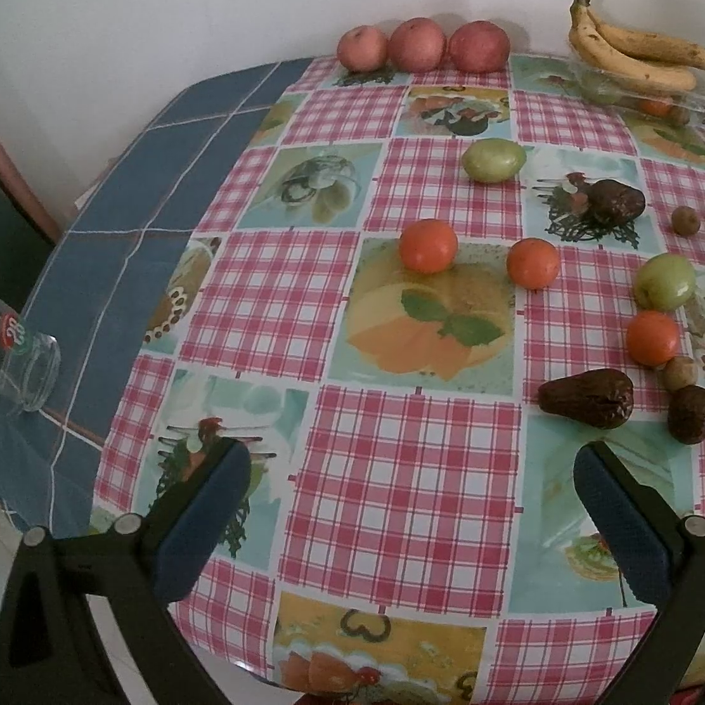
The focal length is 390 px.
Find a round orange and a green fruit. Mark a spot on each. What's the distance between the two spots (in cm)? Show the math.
Round orange: pixel (428, 245), depth ≈ 25.2 cm
Green fruit: pixel (491, 160), depth ≈ 28.6 cm
Difference in the image plane ≈ 9.5 cm
Depth difference = 28.6 - 25.2 = 3.4 cm
Distance = √(difference in the image plane² + depth difference²) = √(9.5² + 3.4²) = 10.1 cm
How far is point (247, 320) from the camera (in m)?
0.270
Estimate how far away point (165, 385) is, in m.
0.251
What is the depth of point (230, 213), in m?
0.331
